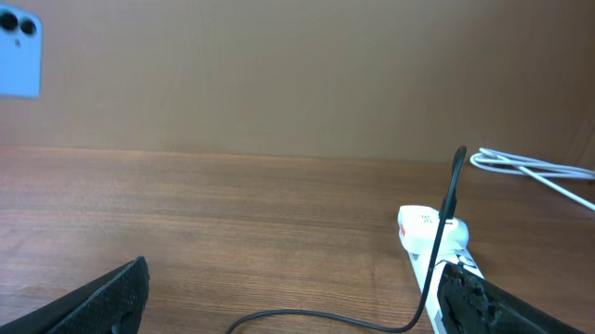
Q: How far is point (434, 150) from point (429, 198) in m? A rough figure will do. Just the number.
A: 0.16
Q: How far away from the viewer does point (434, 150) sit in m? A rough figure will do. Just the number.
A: 0.61
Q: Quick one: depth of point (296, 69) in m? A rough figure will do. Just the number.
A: 0.56
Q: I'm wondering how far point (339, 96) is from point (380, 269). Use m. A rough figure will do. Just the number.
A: 0.34
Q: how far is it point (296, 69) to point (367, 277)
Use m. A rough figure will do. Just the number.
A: 0.39
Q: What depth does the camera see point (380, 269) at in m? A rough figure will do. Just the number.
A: 0.35
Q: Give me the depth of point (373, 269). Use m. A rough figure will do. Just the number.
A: 0.35
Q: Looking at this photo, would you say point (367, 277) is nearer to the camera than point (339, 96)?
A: yep
